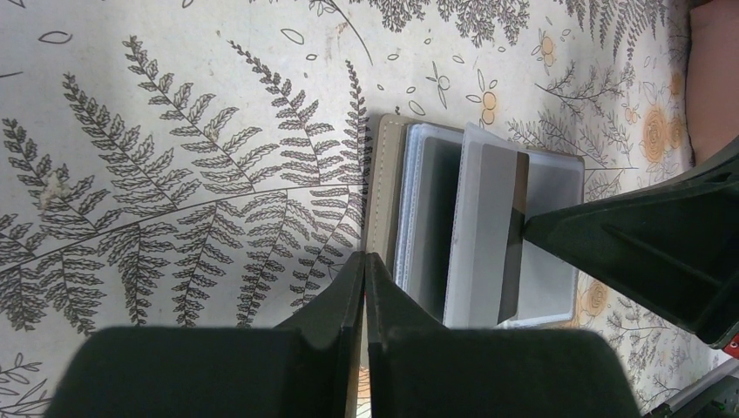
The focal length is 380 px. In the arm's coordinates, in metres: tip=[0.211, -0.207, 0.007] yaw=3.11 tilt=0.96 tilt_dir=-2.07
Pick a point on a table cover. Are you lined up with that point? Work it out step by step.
Table cover: pixel (174, 104)
Where the gripper would land, going straight down: (360, 258)
Offset right in the image ≈ -0.066 m
Offset up in the image ≈ 0.054 m
Image right, in the arm's axes = (cos(yaw), sin(yaw)) = (cos(3.11), sin(3.11)) = (-1.000, 0.032)
Image up, in the arm's axes = (-sin(yaw), cos(yaw)) = (-0.032, -1.000)
Move = offset right × image right + offset up × image up = -0.066 × (-1.000, 0.032) + 0.054 × (-0.032, -1.000) = (0.064, -0.056) m
New position = tip + move = (0.211, -0.207) + (0.064, -0.056) = (0.275, -0.263) m
Distance to move = √(0.064² + (-0.056)²) = 0.085 m
Lined up (within 0.02 m)? 0.085 ≥ 0.02, so no
